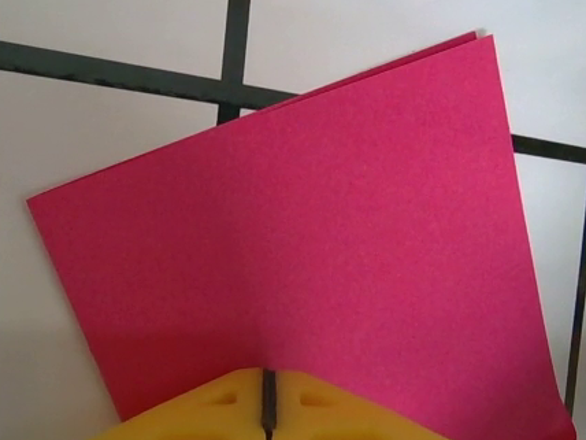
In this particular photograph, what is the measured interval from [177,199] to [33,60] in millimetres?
29

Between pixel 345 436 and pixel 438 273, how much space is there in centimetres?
5.1

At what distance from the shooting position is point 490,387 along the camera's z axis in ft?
0.415

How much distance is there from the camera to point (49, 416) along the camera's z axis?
0.080m

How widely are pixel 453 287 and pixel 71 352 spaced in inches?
3.04

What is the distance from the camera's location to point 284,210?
95 millimetres

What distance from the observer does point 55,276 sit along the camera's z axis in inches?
3.08

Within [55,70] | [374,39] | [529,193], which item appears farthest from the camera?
[529,193]

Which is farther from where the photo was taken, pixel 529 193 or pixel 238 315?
pixel 529 193

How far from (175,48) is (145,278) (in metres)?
0.037

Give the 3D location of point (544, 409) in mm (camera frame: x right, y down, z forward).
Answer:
(61, 46, 137)

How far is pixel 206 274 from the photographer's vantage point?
0.089 metres

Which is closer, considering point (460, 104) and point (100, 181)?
point (100, 181)

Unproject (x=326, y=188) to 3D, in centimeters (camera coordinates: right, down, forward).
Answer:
(0.6, -0.6, 9.9)

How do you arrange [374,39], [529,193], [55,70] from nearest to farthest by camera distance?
[55,70] → [374,39] → [529,193]

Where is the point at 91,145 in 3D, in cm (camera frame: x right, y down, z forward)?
(-3.0, -1.1, 7.9)

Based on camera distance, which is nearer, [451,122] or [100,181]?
[100,181]

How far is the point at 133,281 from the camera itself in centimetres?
8.4

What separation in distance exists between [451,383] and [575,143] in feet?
0.215

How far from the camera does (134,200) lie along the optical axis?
8.2 cm

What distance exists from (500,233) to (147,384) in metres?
0.081

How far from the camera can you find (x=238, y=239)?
92 millimetres

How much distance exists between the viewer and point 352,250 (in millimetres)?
104
